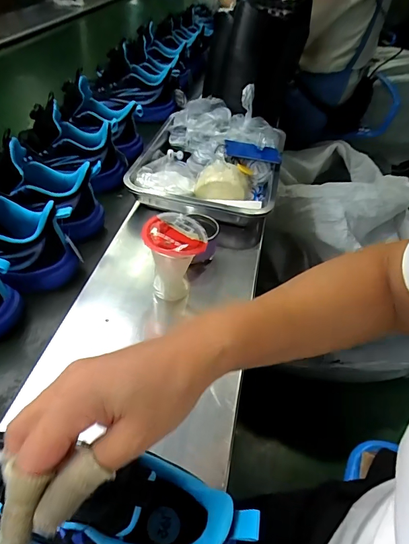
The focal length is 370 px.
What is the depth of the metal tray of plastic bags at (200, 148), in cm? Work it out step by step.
Endpoints: (124, 175), (274, 203)
True span: about 29.4 cm
Span in the image = sqrt((274 - 124)^2 + (203 - 175)^2) = 153 px
Depth = focal length * true span / span in the image = 370 * 29.4 / 153 = 71.1 cm
